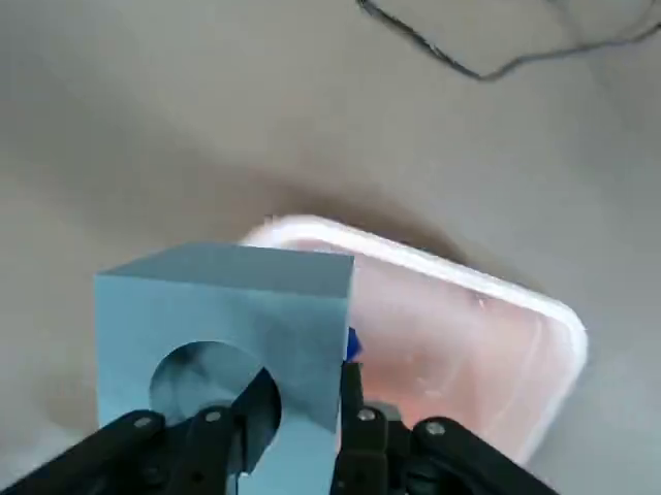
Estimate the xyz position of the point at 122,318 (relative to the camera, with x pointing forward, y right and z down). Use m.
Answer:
(0.142, -0.075, 0.023)

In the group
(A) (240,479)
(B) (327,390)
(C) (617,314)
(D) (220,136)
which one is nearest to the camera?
(A) (240,479)

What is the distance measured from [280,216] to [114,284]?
29.1 cm

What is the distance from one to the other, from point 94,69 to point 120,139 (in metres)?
0.064

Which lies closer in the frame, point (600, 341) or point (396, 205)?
point (396, 205)

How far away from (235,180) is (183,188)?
0.053 metres

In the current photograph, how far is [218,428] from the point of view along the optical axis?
102 mm

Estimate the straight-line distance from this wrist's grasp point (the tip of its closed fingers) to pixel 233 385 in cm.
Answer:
3.2

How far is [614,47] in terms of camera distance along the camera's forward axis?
0.417 metres

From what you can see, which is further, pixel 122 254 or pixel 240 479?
pixel 122 254

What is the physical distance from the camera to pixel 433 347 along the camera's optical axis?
1.618 feet

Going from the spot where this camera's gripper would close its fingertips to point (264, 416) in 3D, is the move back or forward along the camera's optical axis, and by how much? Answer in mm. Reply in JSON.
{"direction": "back", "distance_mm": 34}

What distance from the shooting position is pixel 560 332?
15.32 inches

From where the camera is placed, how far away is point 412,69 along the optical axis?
1.307ft

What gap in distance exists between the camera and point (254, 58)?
377 mm

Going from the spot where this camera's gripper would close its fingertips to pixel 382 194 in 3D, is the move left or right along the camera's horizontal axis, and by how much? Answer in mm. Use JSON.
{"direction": "right", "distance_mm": 62}

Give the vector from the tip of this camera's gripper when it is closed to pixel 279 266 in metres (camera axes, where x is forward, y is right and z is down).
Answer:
(0.019, -0.015, -0.045)

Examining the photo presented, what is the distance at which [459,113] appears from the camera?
0.417 metres

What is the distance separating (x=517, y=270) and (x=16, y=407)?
605 mm

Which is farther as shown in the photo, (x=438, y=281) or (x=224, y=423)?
(x=438, y=281)

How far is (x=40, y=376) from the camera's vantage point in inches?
17.55

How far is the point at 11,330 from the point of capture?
16.78 inches

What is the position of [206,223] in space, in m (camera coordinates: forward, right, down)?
(0.418, -0.132, -0.031)

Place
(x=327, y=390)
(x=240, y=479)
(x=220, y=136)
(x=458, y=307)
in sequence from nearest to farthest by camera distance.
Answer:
(x=240, y=479) < (x=327, y=390) < (x=220, y=136) < (x=458, y=307)

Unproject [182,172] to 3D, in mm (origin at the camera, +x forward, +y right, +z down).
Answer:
(400, -150, -81)

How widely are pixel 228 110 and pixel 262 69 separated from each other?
0.051 metres

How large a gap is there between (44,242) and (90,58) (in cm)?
18.7
